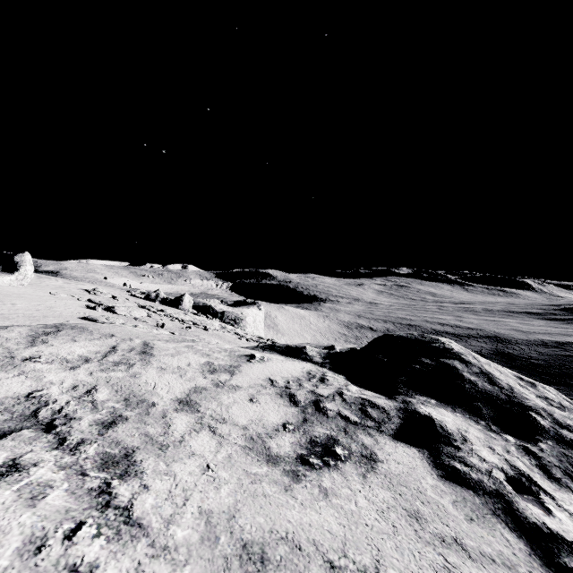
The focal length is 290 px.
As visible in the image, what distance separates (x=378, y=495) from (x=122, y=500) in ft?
11.9

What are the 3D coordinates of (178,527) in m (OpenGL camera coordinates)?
(-1.22, -2.72, -3.23)

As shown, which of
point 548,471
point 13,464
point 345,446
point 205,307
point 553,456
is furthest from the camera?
point 205,307

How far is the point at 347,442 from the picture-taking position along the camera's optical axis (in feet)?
18.6

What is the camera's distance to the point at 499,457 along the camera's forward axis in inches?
231

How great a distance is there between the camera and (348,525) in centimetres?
381

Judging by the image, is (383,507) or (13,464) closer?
(13,464)

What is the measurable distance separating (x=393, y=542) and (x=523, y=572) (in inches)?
69.3

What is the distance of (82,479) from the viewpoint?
11.6ft

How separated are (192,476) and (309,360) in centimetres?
678

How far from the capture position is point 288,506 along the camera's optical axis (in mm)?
3893

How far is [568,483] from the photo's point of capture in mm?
5766

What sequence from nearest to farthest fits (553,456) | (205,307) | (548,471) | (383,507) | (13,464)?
(13,464), (383,507), (548,471), (553,456), (205,307)

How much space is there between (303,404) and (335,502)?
2.64m

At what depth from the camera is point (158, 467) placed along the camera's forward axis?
13.3 ft

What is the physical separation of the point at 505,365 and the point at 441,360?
8718cm

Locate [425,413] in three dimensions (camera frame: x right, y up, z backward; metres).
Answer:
(3.30, -3.00, -6.79)

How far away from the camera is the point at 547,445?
6602 millimetres

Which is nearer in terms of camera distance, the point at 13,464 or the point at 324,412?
the point at 13,464

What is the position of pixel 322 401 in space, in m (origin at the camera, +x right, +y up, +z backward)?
(0.87, -2.77, -6.90)

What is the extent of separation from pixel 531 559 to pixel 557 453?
11.8ft

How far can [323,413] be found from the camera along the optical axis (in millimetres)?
6445
